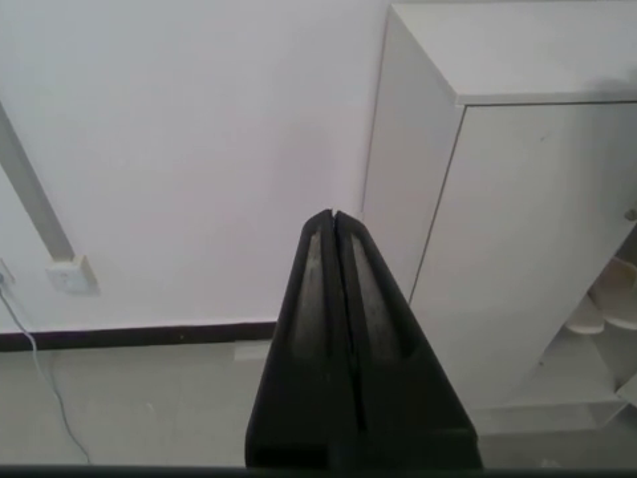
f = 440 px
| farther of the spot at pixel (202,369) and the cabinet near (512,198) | The spot at pixel (202,369) |
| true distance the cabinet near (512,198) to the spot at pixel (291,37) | 0.407 m |
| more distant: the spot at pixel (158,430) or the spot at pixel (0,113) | The spot at pixel (158,430) |
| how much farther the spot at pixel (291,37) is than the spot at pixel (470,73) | 0.236 m |
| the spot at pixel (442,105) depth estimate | 0.458 m |
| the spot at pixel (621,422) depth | 1.118 m |
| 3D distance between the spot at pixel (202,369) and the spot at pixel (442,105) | 0.945 m |
